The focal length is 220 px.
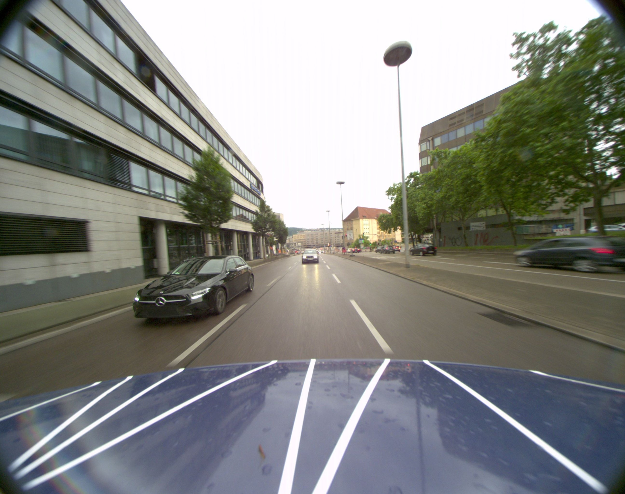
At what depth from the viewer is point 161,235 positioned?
15.9 metres

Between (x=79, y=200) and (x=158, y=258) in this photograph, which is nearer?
(x=79, y=200)

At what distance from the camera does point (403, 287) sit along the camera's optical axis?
8.30 m

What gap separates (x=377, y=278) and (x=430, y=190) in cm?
3363

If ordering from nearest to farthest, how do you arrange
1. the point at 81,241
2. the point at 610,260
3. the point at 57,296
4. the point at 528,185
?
the point at 610,260 < the point at 57,296 < the point at 81,241 < the point at 528,185

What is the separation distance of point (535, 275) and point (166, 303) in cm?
1309

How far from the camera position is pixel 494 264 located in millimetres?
14093

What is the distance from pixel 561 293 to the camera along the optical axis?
17.9ft

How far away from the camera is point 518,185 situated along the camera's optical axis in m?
22.1

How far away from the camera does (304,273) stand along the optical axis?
45.0ft

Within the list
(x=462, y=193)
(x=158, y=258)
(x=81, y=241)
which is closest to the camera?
(x=81, y=241)

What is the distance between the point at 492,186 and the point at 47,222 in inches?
1174

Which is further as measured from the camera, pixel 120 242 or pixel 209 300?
pixel 120 242

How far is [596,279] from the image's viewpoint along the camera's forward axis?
7703 millimetres

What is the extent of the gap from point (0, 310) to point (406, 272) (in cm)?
1571

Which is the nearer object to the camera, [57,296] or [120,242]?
[57,296]

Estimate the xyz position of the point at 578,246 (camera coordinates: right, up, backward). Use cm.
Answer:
(1201, 15, -998)

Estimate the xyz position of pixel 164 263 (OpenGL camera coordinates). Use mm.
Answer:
(-10934, -1019, -16040)

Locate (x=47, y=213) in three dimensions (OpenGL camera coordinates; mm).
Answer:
(-10592, 1440, -8735)

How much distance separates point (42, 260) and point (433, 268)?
1792cm

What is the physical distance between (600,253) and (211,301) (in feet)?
44.5

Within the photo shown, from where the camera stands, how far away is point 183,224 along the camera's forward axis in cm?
1911

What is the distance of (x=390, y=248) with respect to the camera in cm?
3766
